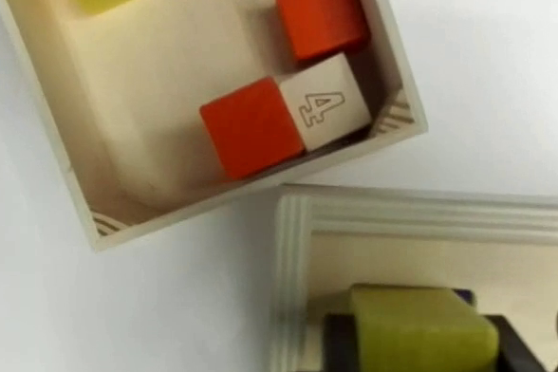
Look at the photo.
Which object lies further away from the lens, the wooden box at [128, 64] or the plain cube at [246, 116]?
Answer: the wooden box
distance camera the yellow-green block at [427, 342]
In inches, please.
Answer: 6.2in
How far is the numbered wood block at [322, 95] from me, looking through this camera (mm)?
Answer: 273mm
